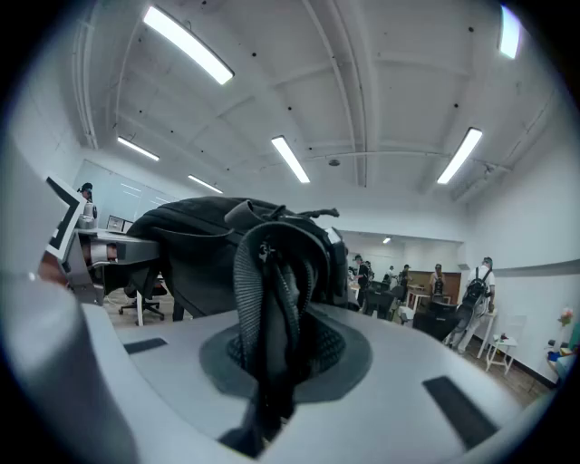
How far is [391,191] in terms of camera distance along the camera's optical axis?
3104 millimetres

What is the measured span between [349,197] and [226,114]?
11.904 ft

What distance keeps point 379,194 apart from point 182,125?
5.410 meters

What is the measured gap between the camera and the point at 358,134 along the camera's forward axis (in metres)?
2.101

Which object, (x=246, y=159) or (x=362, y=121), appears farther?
(x=246, y=159)

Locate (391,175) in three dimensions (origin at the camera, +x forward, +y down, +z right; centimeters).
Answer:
(283.2, -144.2, 245.9)

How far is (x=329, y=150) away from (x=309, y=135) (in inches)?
23.40

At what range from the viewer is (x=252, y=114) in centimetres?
216.8

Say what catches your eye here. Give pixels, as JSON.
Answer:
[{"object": "strap", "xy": [247, 290]}, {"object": "white wall", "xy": [534, 227]}]

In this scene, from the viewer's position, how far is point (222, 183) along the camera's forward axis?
508.4cm

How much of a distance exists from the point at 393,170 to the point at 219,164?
518.1 cm

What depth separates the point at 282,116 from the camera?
84.26 inches

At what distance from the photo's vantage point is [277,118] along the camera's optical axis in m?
2.198

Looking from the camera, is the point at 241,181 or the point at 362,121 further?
the point at 241,181

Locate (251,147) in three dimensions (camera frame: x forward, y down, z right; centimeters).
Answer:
(316.3, -225.2, -107.5)

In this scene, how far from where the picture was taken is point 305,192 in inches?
165.35

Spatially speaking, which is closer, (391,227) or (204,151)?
(391,227)

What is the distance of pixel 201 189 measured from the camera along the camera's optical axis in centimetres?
470.0
